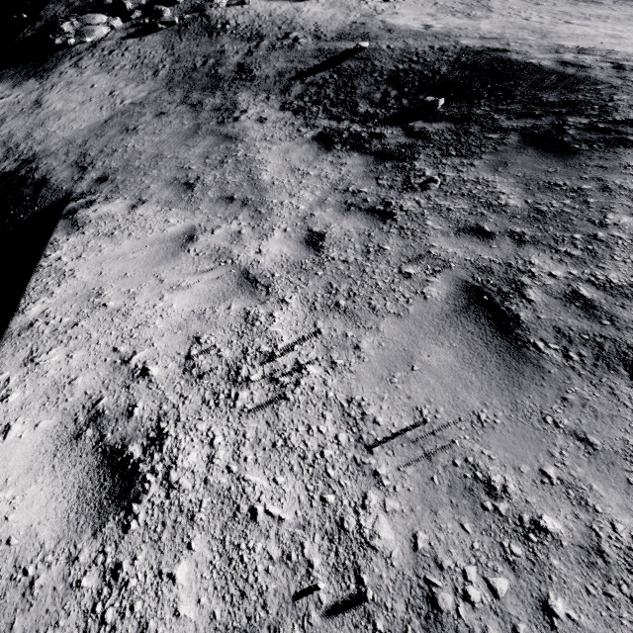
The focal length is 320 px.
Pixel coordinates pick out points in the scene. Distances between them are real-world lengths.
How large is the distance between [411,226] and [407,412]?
2.66 m

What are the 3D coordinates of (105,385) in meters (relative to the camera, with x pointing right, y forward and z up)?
(-1.72, 2.58, -0.56)

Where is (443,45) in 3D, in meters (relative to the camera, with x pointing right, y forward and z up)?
(3.98, 9.91, 8.47)

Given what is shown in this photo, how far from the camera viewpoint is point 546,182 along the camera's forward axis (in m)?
4.22

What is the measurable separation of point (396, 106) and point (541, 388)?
8.39 metres

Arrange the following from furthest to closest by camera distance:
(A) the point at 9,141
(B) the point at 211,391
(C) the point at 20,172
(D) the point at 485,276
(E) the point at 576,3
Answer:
1. (E) the point at 576,3
2. (A) the point at 9,141
3. (C) the point at 20,172
4. (D) the point at 485,276
5. (B) the point at 211,391

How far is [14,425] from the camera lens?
7.60 feet

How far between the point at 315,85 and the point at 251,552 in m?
11.7

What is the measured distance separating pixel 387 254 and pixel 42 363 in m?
3.59

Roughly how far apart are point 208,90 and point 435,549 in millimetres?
13703

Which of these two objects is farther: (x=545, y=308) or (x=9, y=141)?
(x=9, y=141)

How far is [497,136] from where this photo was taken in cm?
561

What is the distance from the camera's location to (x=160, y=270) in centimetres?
398

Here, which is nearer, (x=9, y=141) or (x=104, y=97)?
(x=9, y=141)

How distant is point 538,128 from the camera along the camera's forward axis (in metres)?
5.46

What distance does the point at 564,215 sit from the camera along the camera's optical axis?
12.0 feet

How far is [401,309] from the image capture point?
3043 millimetres

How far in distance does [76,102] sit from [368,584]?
16330mm

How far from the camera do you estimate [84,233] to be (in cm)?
516

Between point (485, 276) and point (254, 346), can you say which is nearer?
point (254, 346)

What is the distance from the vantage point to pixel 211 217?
17.5 feet

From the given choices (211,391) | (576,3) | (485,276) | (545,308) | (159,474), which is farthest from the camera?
(576,3)

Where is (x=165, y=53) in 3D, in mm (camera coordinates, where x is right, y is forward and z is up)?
(-6560, 13766, 11421)
